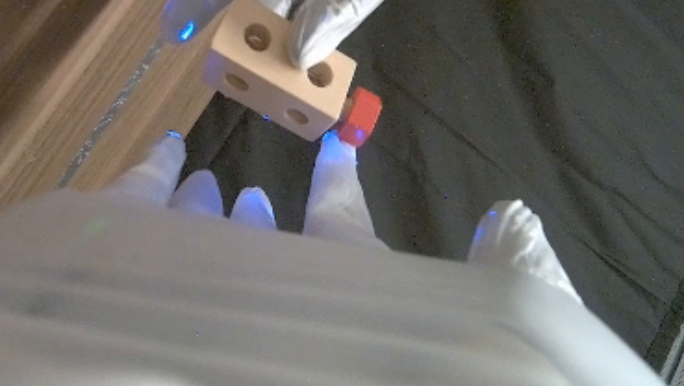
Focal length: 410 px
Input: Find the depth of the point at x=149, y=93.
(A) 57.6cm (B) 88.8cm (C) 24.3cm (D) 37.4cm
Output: D
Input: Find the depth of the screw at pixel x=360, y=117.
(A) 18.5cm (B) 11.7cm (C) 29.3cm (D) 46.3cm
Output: A
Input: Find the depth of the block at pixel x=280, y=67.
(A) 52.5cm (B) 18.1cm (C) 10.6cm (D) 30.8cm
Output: B
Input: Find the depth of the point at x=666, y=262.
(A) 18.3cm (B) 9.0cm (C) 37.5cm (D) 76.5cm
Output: D
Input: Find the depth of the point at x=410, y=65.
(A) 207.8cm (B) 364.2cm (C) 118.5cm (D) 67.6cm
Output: D
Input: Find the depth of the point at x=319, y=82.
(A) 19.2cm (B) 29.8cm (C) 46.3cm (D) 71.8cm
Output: A
